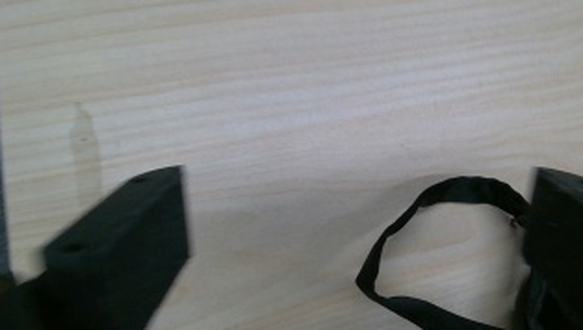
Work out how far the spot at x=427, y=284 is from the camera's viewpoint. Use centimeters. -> Around 15.2 centimeters.
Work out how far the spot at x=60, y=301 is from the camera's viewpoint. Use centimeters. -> Around 6.4 centimeters.
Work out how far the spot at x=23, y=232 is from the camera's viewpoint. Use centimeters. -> Around 15.6 centimeters.
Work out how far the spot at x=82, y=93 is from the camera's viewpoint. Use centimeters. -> Around 17.1 centimeters.
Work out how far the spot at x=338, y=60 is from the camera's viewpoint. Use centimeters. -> Around 17.6 centimeters.
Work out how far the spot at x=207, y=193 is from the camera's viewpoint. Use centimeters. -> Around 16.1 centimeters.
